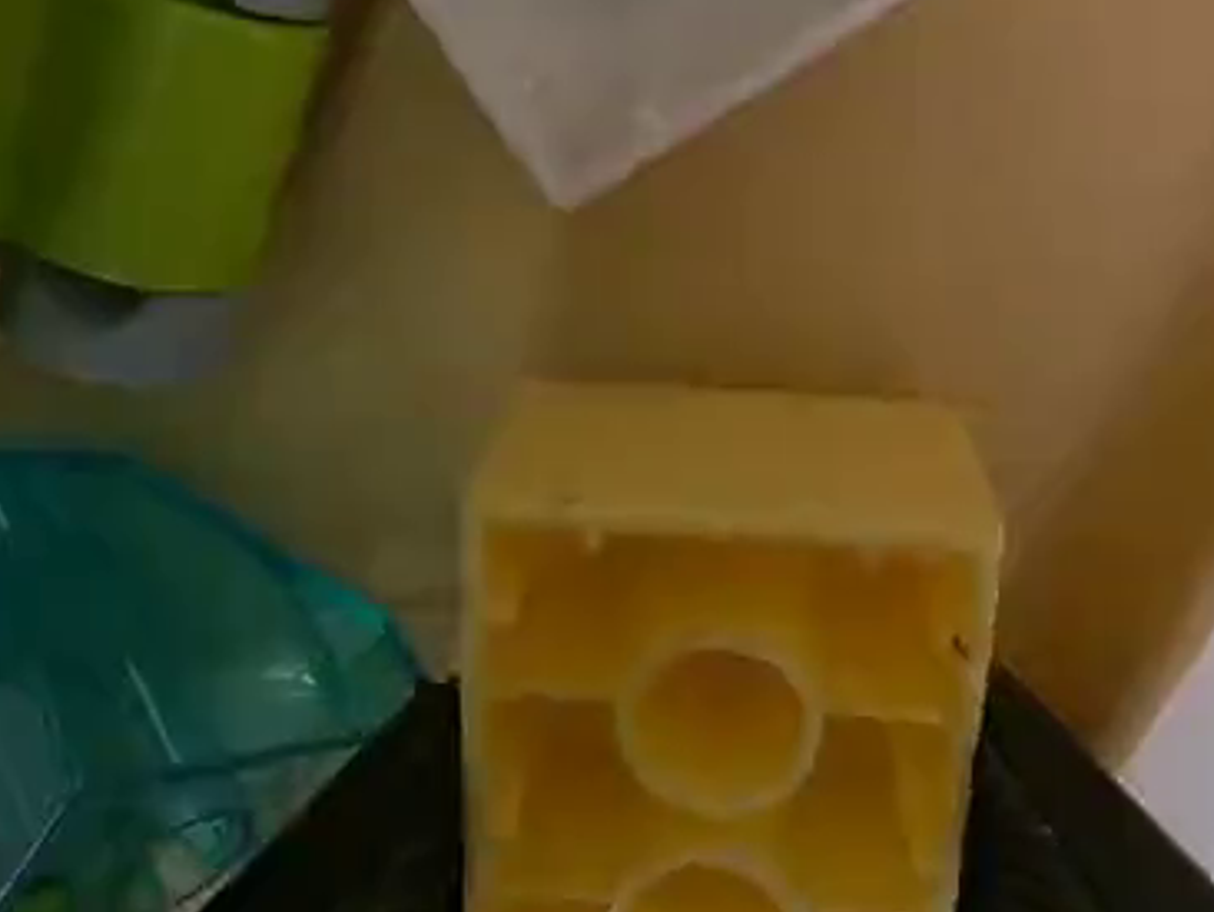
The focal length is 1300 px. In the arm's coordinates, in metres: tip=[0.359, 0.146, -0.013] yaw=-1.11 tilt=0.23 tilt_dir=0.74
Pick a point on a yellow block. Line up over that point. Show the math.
Yellow block: pixel (734, 625)
Going straight down, the gripper lands at: (715, 741)
Offset right in the image ~ 0.002 m
Offset up in the image ~ 0.018 m
Image right, in the arm's axes = (cos(yaw), sin(yaw)) = (cos(-1.11), sin(-1.11)) = (0.445, -0.896)
Image up, in the arm's axes = (-sin(yaw), cos(yaw)) = (0.896, 0.445)
Move = offset right * image right + offset up * image up = 0.002 * (0.445, -0.896) + 0.018 * (0.896, 0.445) = (0.017, 0.006) m
Target = tip + move = (0.359, 0.146) + (0.017, 0.006) = (0.376, 0.152) m
Distance to move = sqrt(0.017**2 + 0.006**2) = 0.018 m
Already lined up (within 0.02 m)? 0.018 < 0.02, so yes
